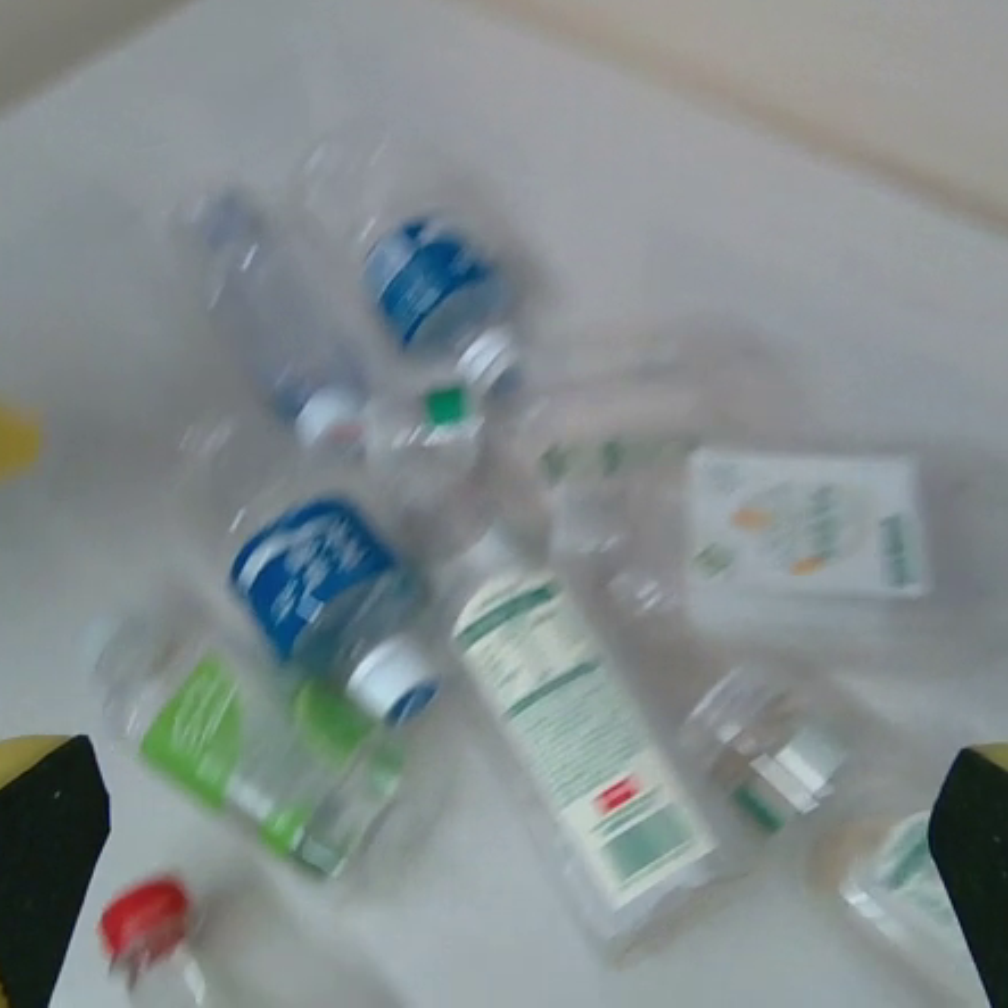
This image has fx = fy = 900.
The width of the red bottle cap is 3.0 centimeters.
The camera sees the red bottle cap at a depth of 30.4 centimeters.
